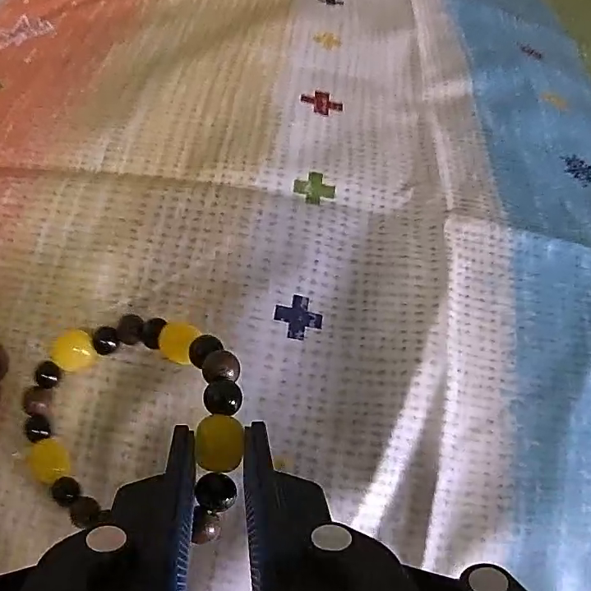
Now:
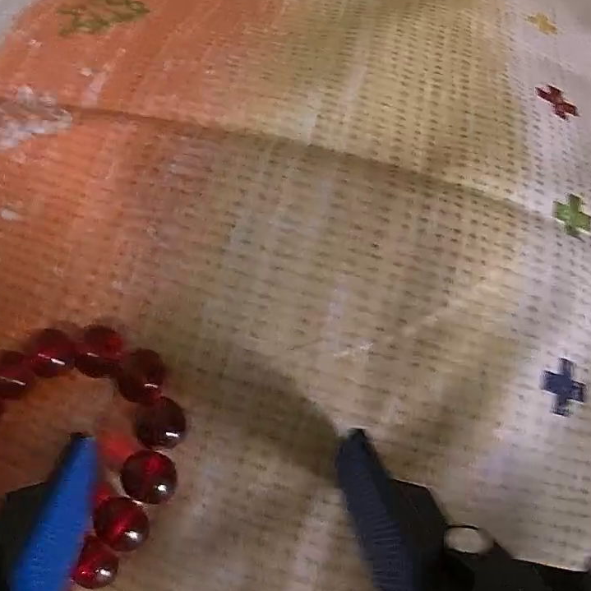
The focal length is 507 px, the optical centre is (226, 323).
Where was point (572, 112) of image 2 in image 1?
[336, 108]
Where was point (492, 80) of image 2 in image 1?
[259, 97]
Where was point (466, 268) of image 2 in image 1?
[205, 237]
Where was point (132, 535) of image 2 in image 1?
out of view
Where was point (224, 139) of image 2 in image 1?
[40, 176]
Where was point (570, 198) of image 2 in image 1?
[312, 175]
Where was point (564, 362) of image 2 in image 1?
[297, 298]
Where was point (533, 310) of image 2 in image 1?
[265, 261]
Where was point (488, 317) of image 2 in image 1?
[224, 270]
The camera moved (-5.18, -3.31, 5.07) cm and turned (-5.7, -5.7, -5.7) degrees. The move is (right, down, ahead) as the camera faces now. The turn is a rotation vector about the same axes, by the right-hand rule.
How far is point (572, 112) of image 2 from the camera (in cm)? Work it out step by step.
Match in image 1: (336, 108)
Lens distortion: too large to triangulate
Depth ≈ 15.1 cm
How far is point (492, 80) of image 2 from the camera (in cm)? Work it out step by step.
Match in image 1: (259, 97)
Lens distortion: too large to triangulate
Depth ≈ 15.5 cm
